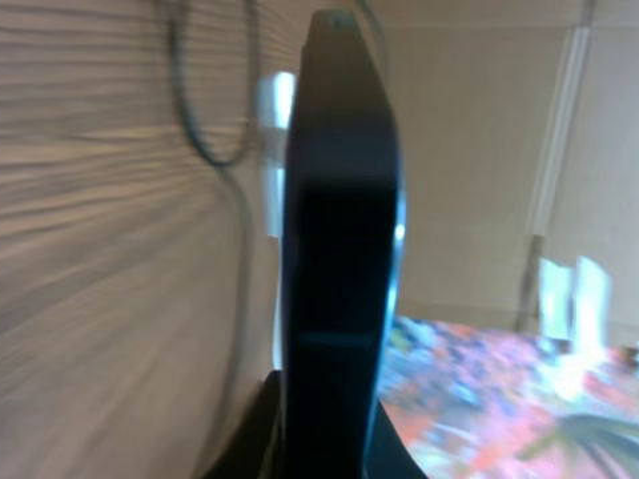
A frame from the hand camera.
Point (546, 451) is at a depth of 103.4 cm.
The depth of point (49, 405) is 22.2 cm.
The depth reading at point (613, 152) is 81.6 cm.
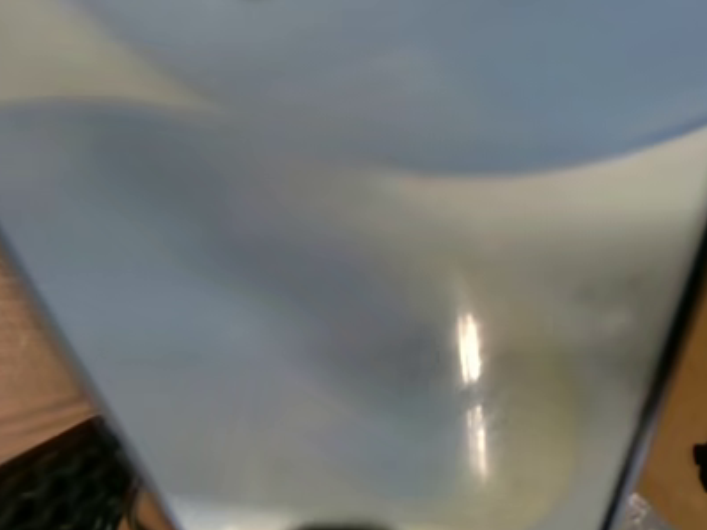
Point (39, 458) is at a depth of 7.8 cm.
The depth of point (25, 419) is 24.3 cm.
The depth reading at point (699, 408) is 78.2 cm.
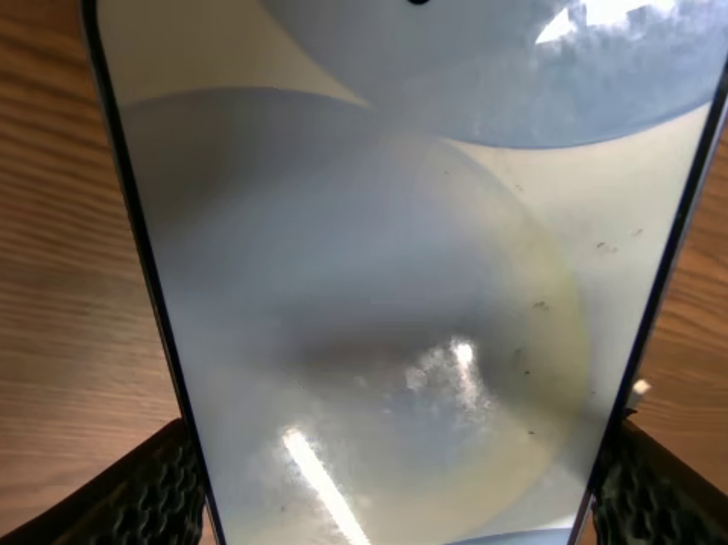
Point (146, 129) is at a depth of 6.4 cm.
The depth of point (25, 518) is 21.7 cm.
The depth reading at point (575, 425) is 8.7 cm.
